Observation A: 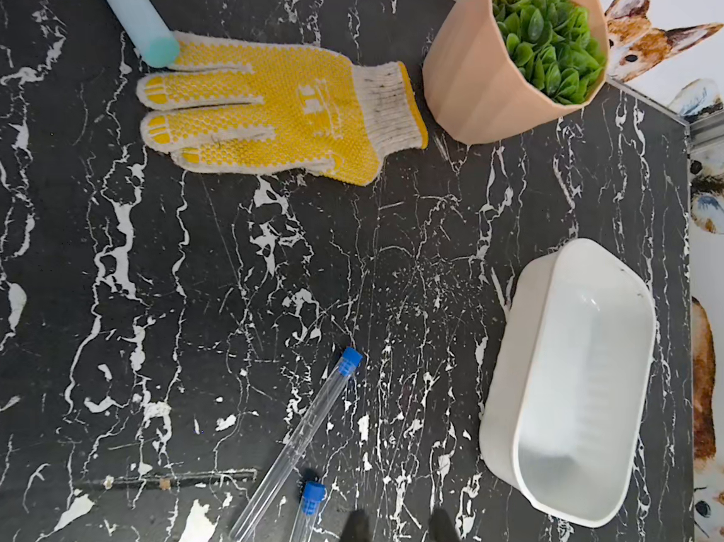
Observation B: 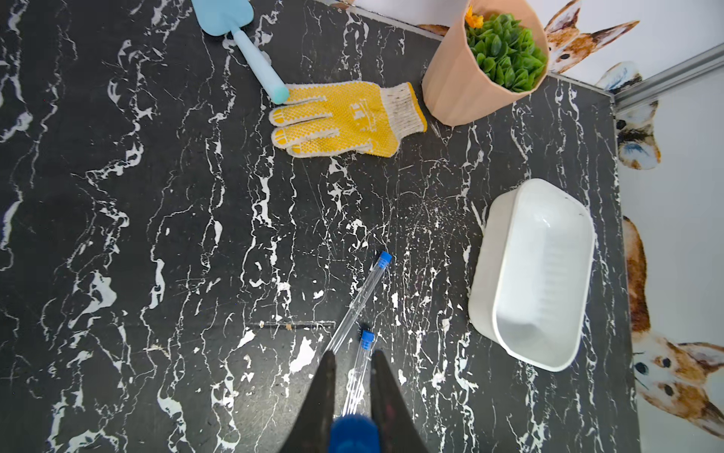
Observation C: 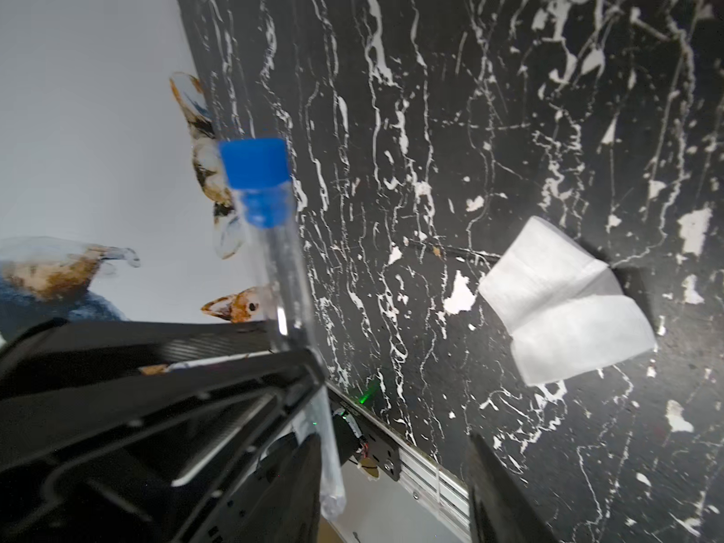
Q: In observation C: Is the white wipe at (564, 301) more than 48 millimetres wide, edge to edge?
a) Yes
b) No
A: a)
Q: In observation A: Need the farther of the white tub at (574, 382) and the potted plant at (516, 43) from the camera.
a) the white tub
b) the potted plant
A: a)
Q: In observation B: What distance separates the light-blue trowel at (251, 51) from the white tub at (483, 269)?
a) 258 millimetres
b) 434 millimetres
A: b)
